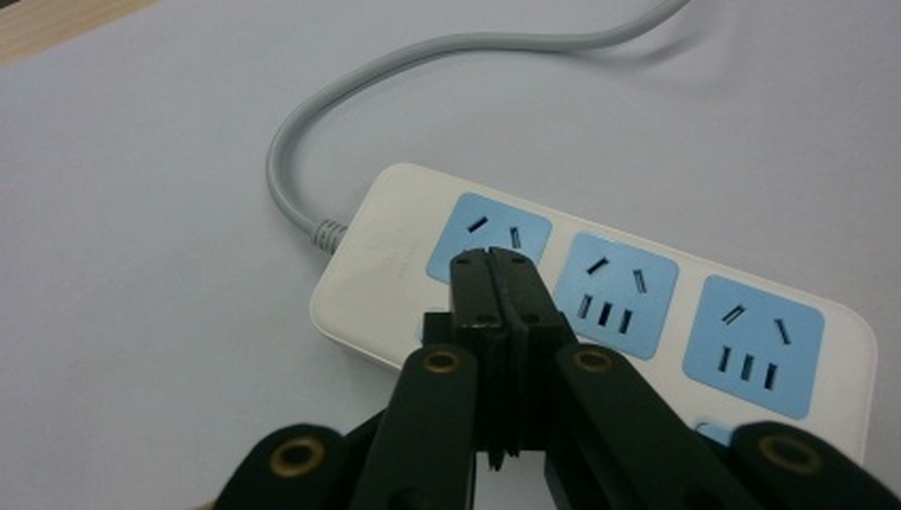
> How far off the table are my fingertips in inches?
The fingertips are 2.6 inches off the table.
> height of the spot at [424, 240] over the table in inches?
Measured up from the table, the spot at [424, 240] is at 1.2 inches.
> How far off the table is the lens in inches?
The camera is 6.9 inches above the table.
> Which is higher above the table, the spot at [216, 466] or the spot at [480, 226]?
The one that's higher is the spot at [480, 226].
